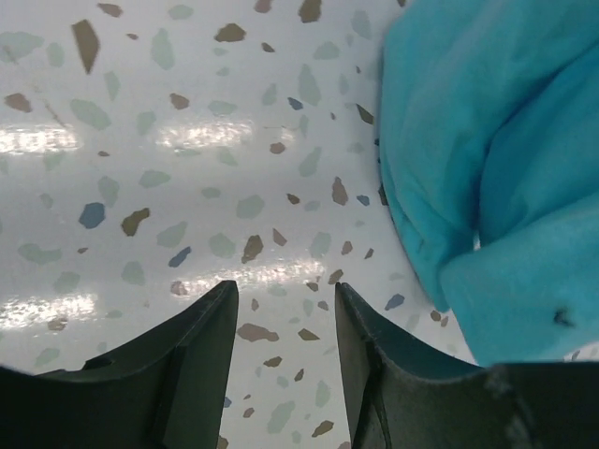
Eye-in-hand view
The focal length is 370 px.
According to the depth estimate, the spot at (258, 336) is 10.0 in from the camera.
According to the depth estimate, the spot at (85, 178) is 7.9 in from the camera.
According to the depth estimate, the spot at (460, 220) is 9.5 in from the camera.
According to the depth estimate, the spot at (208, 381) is 3.9 in from the camera.
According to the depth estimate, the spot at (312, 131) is 9.8 in from the camera.
